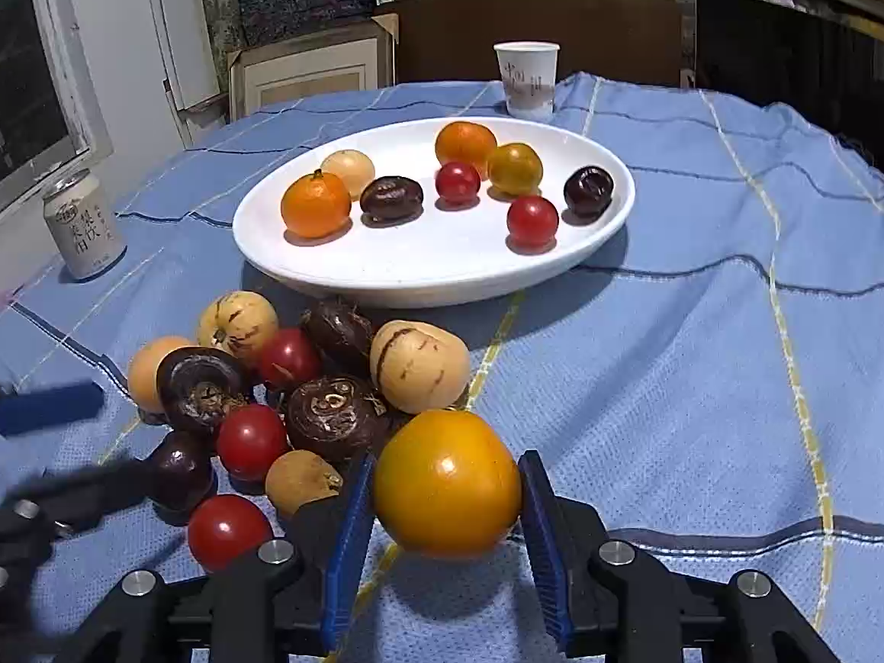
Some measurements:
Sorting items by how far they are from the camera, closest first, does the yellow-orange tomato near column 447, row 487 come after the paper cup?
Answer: No.
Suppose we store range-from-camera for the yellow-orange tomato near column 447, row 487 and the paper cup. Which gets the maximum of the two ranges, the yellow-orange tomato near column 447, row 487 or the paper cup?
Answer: The paper cup.
